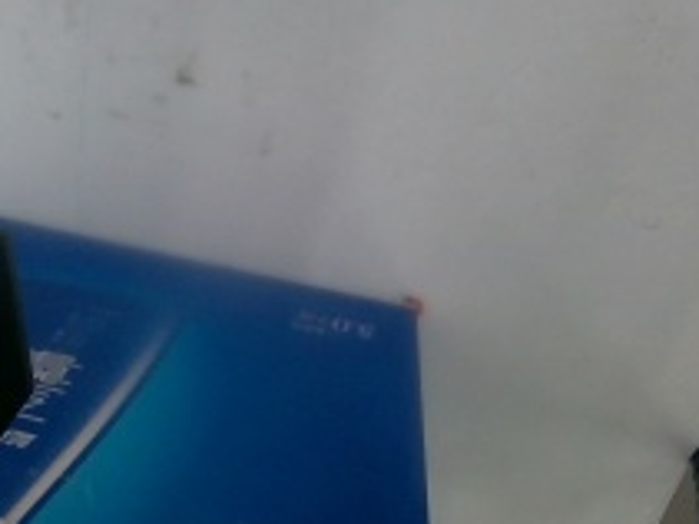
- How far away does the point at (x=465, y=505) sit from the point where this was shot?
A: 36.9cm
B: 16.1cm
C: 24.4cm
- A
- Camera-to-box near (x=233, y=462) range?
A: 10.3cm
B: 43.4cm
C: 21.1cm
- C
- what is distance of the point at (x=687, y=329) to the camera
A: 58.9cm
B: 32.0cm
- B
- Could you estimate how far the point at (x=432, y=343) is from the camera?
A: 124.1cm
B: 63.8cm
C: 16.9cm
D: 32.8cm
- D
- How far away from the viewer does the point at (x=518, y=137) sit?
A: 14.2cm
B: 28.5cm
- B
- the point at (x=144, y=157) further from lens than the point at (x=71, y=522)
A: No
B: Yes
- B
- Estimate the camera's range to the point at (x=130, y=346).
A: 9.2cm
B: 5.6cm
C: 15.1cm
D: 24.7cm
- D
